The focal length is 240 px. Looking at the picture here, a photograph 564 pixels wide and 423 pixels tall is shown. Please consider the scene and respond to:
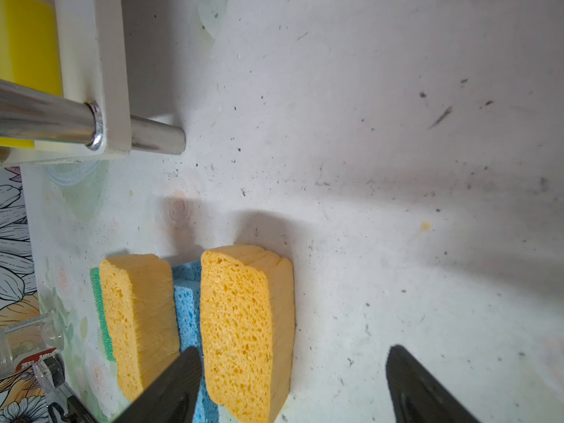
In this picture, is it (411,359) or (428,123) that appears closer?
(411,359)

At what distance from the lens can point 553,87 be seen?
92mm

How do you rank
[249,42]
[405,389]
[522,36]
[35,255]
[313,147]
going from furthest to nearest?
1. [35,255]
2. [249,42]
3. [313,147]
4. [522,36]
5. [405,389]

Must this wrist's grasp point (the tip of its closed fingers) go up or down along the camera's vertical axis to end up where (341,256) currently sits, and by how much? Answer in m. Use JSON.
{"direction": "up", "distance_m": 0.028}

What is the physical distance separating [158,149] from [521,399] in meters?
0.277

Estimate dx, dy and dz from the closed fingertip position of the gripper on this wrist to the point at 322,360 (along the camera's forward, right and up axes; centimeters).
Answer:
(6.9, 2.4, -4.3)

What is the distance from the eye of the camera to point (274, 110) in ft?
0.550

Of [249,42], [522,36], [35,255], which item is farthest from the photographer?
[35,255]

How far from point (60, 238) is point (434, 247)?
567 mm

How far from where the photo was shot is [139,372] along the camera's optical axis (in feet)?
0.586

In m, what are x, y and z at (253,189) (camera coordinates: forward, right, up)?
(0.183, -0.021, 0.015)

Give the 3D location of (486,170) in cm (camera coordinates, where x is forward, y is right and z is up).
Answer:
(10.5, 9.5, 1.8)

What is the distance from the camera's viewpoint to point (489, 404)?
0.356 feet

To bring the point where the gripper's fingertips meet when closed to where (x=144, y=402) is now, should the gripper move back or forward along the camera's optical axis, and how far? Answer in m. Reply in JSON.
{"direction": "back", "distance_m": 0.027}

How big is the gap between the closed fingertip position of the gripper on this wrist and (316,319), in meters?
0.074

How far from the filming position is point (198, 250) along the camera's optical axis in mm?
226

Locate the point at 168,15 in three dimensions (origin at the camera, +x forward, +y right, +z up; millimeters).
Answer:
(221, -98, 160)

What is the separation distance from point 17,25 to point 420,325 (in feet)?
1.030

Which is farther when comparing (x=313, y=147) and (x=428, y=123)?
(x=313, y=147)

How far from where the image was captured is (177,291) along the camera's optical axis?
0.197 meters

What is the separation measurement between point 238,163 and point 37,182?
1.684 feet

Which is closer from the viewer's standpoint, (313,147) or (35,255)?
(313,147)

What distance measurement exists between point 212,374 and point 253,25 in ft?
0.778

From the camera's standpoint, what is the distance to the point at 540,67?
0.094 m

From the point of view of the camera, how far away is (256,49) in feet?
0.563

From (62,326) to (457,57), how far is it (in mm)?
703

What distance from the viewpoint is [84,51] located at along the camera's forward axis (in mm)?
169
